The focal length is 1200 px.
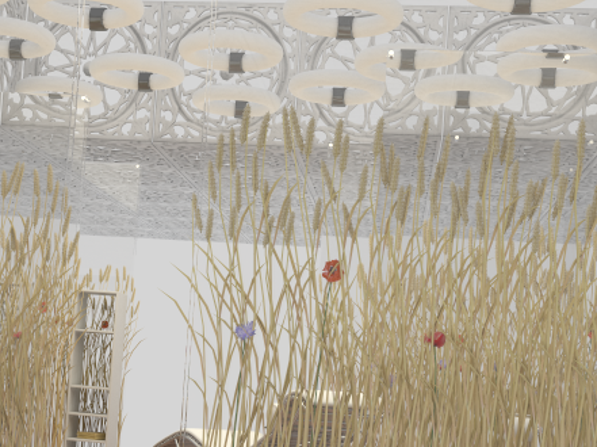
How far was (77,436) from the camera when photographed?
9.82 metres

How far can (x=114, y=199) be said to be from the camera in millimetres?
10283

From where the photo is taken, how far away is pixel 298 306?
3772 mm

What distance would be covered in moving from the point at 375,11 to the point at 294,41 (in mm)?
267

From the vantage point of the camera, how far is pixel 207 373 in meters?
3.76

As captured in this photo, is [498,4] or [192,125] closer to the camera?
[498,4]

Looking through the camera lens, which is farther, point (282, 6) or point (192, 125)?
point (192, 125)

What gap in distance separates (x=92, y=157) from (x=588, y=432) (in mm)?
8172

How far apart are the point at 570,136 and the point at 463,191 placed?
36cm

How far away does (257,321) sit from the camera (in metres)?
3.77

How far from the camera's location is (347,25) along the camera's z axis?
12.7 ft

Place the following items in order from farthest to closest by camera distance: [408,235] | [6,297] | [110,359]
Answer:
[110,359] > [6,297] > [408,235]

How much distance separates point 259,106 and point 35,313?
1.77 meters

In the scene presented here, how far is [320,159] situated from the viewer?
151 inches

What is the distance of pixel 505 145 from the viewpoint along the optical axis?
12.4 feet

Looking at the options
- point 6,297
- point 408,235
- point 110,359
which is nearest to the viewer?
point 408,235

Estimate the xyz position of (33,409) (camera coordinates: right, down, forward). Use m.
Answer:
(-1.14, 0.80, 5.05)

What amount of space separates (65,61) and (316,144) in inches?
72.0

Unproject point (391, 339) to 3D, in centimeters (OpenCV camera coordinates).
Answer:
(29, 36, 374)

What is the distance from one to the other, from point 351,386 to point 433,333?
0.30 metres

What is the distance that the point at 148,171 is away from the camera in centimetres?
1181

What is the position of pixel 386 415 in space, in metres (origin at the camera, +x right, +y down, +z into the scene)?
(0.27, 0.59, 3.71)
